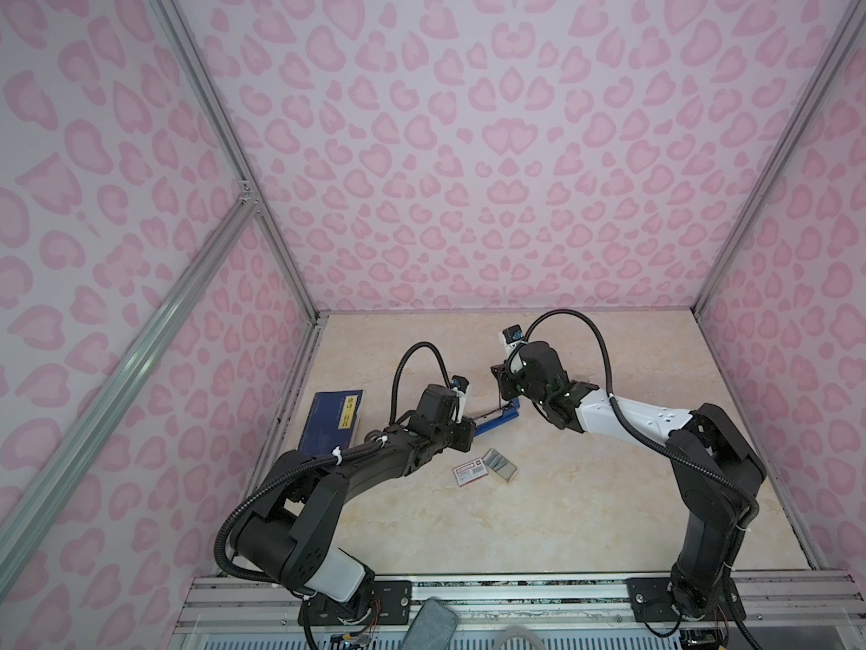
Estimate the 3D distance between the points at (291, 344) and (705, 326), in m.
1.243
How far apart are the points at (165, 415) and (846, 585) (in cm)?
131.2
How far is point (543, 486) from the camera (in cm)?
89.4
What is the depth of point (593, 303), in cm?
125.2
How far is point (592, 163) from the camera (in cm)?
93.2
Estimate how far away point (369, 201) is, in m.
0.987
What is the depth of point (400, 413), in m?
0.728
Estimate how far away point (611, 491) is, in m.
0.888
